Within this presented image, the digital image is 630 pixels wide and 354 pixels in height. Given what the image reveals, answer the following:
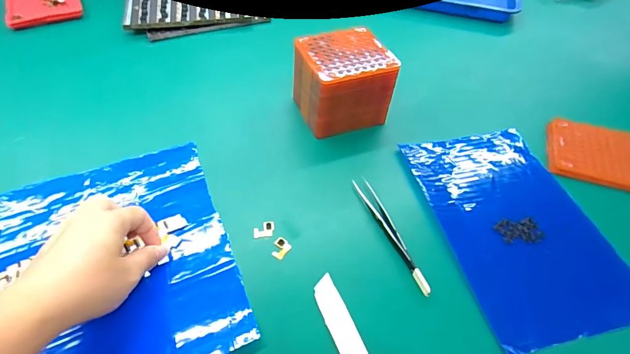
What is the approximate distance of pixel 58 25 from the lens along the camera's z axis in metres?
0.566

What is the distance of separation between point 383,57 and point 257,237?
0.225 m

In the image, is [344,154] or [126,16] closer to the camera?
[344,154]

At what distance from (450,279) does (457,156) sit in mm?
154

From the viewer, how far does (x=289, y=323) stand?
0.970ft

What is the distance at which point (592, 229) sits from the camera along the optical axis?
1.183 ft

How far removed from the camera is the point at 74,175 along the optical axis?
0.386 m

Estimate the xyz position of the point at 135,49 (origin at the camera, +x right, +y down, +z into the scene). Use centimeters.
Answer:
(-25.0, -17.8, 53.5)

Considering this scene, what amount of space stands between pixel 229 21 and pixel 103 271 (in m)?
0.433

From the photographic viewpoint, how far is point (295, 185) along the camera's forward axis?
385 millimetres

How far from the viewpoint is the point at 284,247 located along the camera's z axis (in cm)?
33.6

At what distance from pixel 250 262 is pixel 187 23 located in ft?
1.315

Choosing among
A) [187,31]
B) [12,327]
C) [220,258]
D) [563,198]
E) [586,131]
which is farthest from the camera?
[187,31]

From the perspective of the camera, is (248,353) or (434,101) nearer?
(248,353)

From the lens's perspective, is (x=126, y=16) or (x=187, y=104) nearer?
(x=187, y=104)

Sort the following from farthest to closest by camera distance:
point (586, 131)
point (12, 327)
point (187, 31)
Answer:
point (187, 31) → point (586, 131) → point (12, 327)

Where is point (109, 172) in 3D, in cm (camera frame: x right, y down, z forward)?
(-20.7, -0.4, 38.6)

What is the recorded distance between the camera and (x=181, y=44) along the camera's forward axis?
53.9cm

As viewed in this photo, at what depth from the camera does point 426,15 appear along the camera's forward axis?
0.644 m

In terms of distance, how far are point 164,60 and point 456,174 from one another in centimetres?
40.6

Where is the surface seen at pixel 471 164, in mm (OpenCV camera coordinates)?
(168, -14, 411)

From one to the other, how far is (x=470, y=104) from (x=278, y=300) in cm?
34.0

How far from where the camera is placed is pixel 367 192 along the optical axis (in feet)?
1.230
